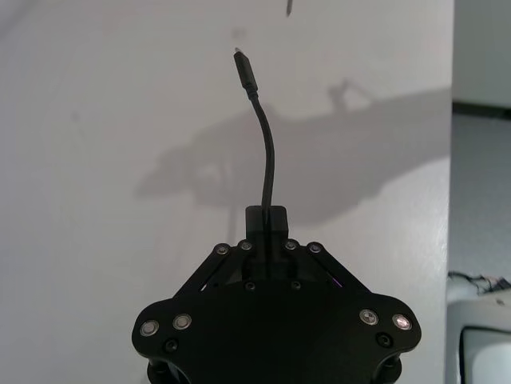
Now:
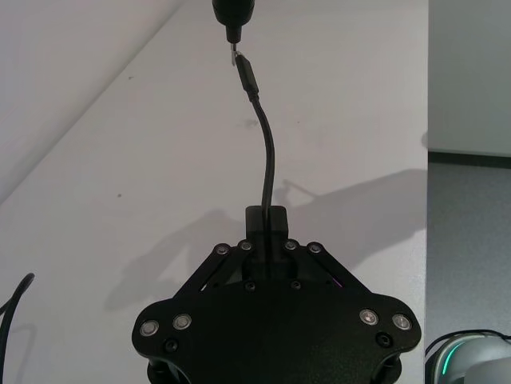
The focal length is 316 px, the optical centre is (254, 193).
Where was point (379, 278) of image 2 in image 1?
[398, 192]
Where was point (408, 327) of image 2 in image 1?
on the gripper
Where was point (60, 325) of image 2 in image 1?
out of view
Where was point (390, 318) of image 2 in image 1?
on the gripper
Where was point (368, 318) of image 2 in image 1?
on the gripper
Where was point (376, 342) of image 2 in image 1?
on the gripper
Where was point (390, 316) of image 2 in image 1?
on the gripper
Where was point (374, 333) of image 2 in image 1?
on the gripper
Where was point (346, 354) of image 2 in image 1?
on the gripper
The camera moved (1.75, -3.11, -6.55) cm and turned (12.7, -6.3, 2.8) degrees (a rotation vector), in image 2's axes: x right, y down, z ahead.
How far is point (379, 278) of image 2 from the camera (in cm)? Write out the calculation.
Same point in image 1: (398, 192)
Lens distortion: small
With the camera's turn undone = (398, 192) rotated by (-12.7, 6.3, -2.8) degrees = (448, 257)
Shift in x = 448 - 379 = 69 px
Pixels from centre = 448 - 254 = 194 px
Depth = (focal length × move right - pixels from centre × move ahead) / shift = (316 × 1.75 - 194 × (-6.55)) / 69 = (553 - (-1270.7)) / 69 = 1823.7 / 69 = 26.4 cm
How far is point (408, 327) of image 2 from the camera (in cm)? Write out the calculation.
Same point in image 1: it moves with the camera, so can't triangulate
Estimated depth ≈ 10.7 cm
